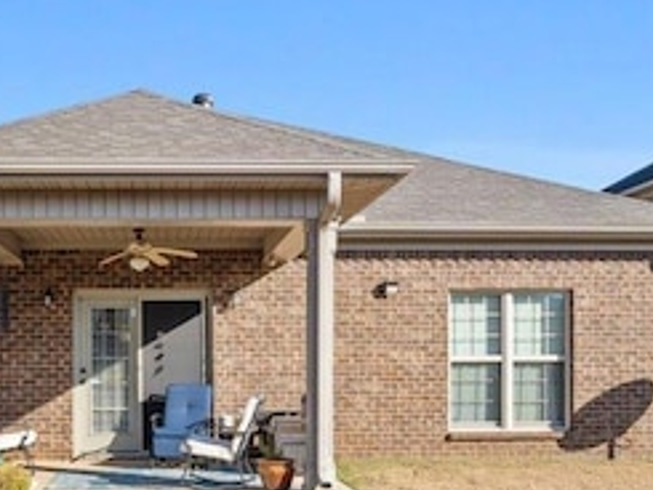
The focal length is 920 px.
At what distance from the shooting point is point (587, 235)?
12917 mm

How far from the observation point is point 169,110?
981 cm

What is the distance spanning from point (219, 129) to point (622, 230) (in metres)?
6.27

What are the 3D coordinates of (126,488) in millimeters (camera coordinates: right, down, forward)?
(-2059, 2522, 9152)

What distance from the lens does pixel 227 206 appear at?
8.71 meters

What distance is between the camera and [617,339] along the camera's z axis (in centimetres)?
1307

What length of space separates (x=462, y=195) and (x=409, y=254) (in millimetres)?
1597

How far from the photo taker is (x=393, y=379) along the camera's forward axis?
489 inches

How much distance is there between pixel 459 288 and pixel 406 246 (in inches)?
36.0

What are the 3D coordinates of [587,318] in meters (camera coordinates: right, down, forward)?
(3.41, 1.01, 13.00)

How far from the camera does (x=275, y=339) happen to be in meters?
12.3

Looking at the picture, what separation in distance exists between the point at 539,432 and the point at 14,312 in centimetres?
720

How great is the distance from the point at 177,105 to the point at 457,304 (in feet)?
16.0

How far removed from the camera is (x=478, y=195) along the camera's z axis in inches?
541

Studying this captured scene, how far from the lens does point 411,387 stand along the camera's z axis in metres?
12.4

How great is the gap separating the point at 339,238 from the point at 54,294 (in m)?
3.86

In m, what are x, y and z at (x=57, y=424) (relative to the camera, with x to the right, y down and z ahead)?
(-3.56, 2.38, 11.66)

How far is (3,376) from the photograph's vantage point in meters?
11.6
